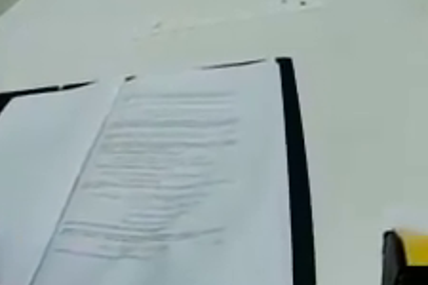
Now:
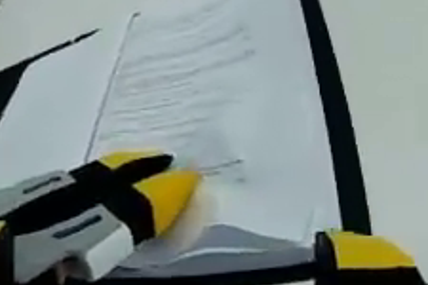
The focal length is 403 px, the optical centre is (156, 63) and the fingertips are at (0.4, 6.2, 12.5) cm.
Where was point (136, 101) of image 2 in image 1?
[119, 159]
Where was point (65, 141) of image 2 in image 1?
[46, 180]
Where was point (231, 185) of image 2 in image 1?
[199, 252]
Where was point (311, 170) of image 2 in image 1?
[270, 256]
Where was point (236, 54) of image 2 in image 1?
[218, 139]
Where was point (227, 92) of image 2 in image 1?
[205, 171]
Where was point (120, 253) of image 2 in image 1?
out of view
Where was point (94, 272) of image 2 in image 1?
out of view
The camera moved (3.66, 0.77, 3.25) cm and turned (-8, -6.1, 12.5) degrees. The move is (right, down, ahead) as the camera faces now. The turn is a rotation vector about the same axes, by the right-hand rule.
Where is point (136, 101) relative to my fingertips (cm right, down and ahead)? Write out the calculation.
Same point in image 1: (119, 159)
Lens distortion: small
With the camera's turn undone = (119, 159) rotated by (8, 6.1, -12.5) degrees = (177, 102)
Shift in x = 177 - 136 = 41 px
Pixels from centre = 177 - 156 = 21 px
Depth = (focal length · move right - pixels from centre · move ahead) / shift = (403 · 3.66 - 21 · 3.25) / 41 = (1474.98 - 68.25) / 41 = 1406.73 / 41 = 34.3 cm
Right of the camera = (x - centre x) · depth / focal length = (136 - 156) · 34.3 / 403 = -1.7 cm
Down from the camera = (y - centre y) · depth / focal length = (101 - 63) · 34.3 / 403 = 3.2 cm
From the fingertips = (right, down, depth) - fingertips = (-1.7, 3.2, 34.3) - (0.4, 6.2, 12.5) = (-2.1, -3.0, 21.8) cm
Is that point where the fingertips would close? no
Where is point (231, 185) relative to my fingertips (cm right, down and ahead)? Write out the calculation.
Same point in image 1: (199, 252)
Lens distortion: too large to triangulate
Depth ≈ 22.6 cm
Right of the camera ≈ 4.4 cm
Down from the camera ≈ 7.1 cm
From the fingertips = (right, down, depth) - fingertips = (4.4, 7.1, 22.6) - (0.4, 6.2, 12.5) = (4.0, 0.9, 10.1) cm
Is that point where the fingertips would close? no
